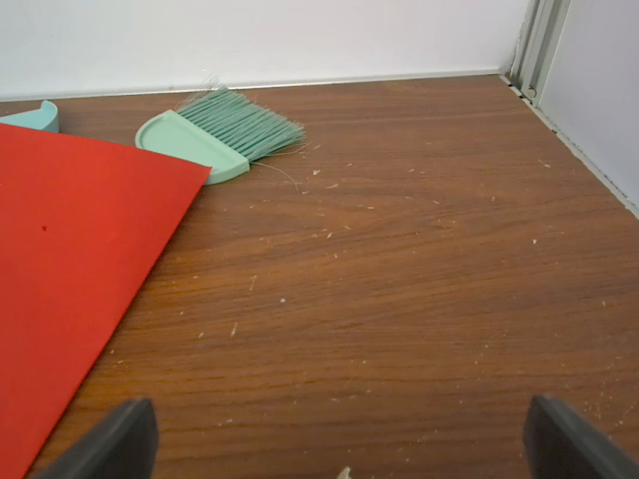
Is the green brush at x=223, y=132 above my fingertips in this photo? yes
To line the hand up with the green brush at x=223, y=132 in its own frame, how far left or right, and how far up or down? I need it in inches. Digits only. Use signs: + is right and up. -3.8, -1.2
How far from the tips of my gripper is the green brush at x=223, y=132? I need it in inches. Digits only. 12.4
